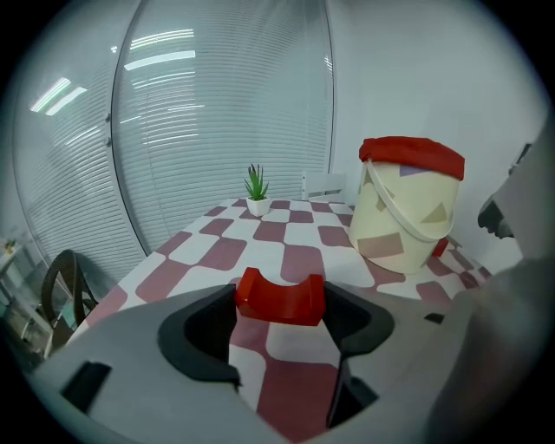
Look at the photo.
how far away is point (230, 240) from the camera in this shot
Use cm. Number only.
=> 25.1
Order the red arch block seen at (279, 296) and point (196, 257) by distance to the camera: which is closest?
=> red arch block seen at (279, 296)
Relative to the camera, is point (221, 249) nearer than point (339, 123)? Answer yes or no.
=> Yes.
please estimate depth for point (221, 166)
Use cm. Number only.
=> 51.7
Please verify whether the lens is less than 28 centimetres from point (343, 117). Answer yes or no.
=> No.
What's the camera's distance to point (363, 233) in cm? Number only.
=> 20.4
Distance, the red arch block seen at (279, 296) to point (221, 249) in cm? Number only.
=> 16.8
